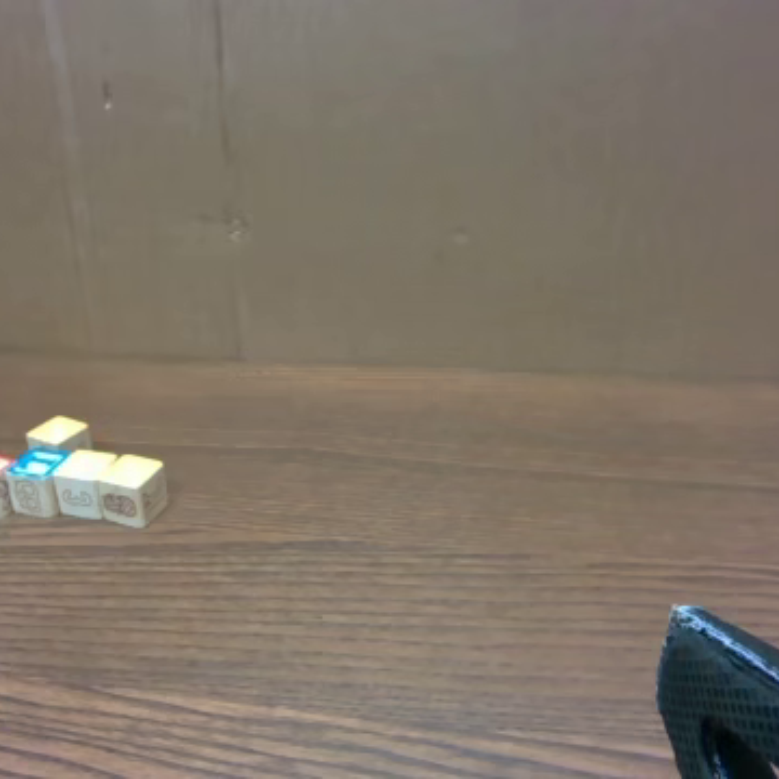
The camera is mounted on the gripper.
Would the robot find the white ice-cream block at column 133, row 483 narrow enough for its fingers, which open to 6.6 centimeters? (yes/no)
yes
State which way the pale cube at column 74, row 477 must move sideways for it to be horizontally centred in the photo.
right
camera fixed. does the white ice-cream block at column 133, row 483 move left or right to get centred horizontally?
right
